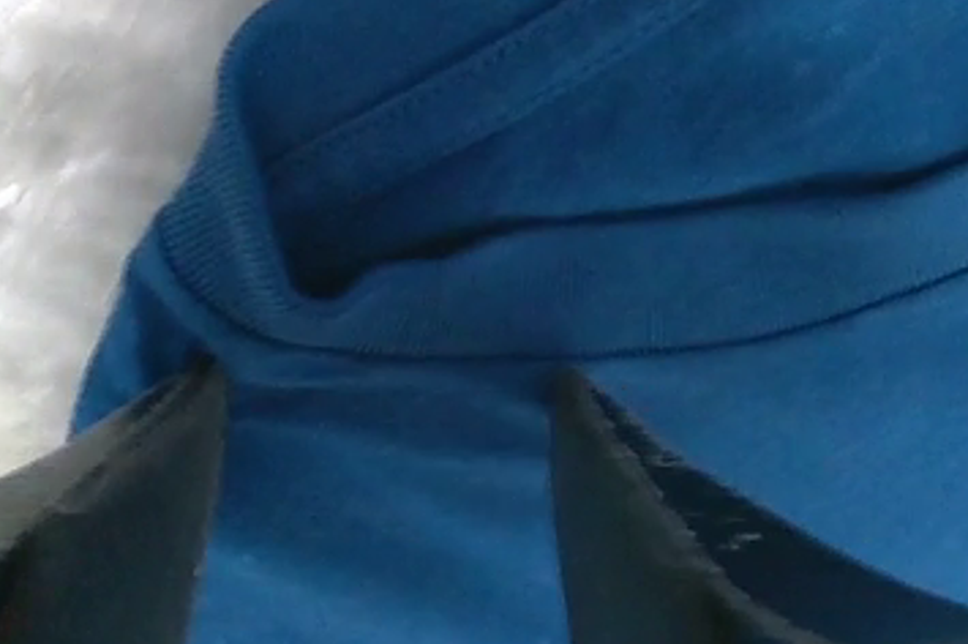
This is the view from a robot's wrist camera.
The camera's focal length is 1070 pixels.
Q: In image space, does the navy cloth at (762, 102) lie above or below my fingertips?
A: The navy cloth at (762, 102) appears above the fingertips in the frame.
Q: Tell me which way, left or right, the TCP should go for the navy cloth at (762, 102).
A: Should be right.
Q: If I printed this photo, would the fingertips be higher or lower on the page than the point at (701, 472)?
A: In the photo, the fingertips appear higher than the point at (701, 472).
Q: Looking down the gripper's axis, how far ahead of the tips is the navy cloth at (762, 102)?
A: Looks like 14 mm.
